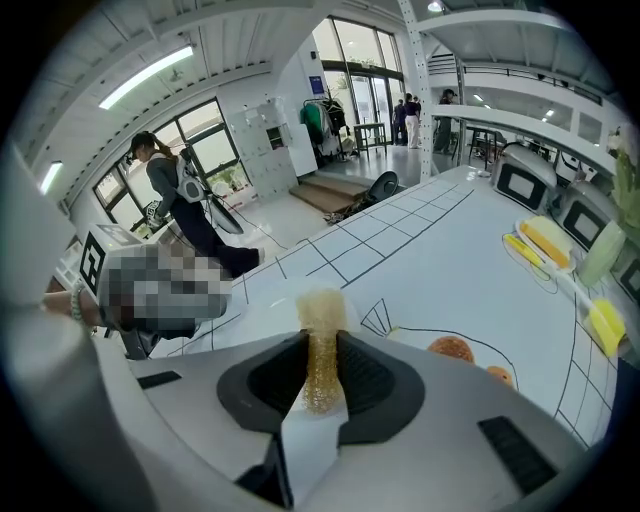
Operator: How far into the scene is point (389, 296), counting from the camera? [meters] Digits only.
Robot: 0.166
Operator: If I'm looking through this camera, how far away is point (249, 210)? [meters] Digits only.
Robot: 2.874
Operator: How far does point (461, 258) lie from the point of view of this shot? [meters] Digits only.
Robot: 0.171
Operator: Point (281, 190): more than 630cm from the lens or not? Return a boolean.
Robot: false
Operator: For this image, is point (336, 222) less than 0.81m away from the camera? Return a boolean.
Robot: false
